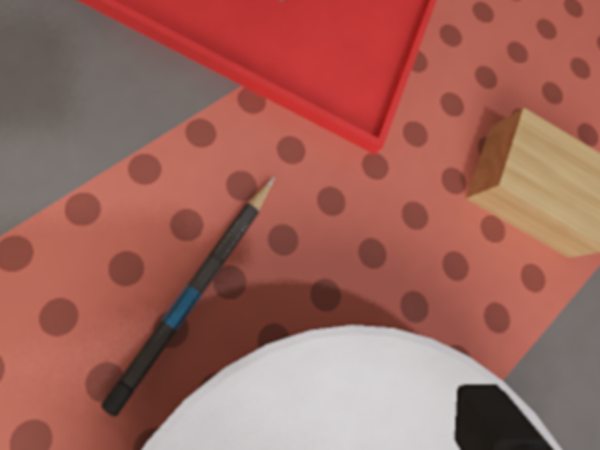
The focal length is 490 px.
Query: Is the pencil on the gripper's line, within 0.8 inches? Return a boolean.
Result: false
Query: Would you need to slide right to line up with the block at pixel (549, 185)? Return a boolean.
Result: true
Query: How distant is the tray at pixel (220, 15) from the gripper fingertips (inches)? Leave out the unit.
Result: 8.7
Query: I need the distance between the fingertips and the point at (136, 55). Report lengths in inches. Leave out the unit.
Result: 7.9
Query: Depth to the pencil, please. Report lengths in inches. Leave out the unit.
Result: 8.7
